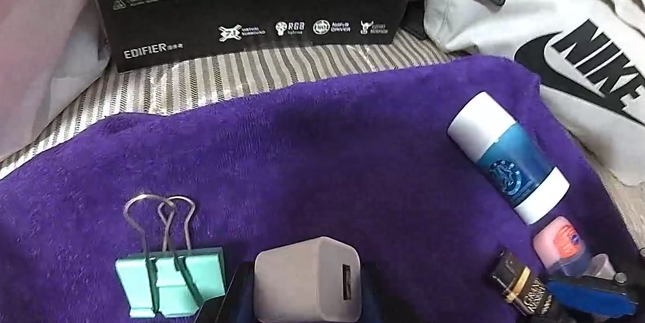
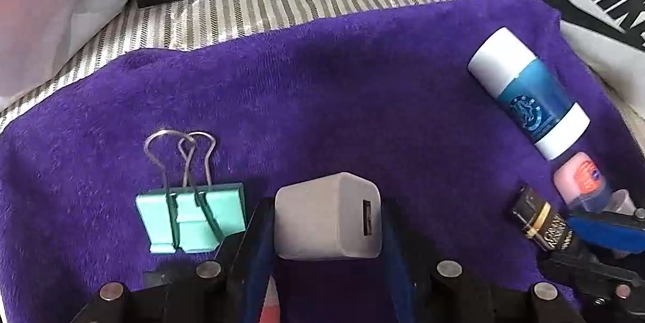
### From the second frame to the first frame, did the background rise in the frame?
no

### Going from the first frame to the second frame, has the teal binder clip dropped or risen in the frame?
risen

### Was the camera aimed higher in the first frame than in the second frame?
yes

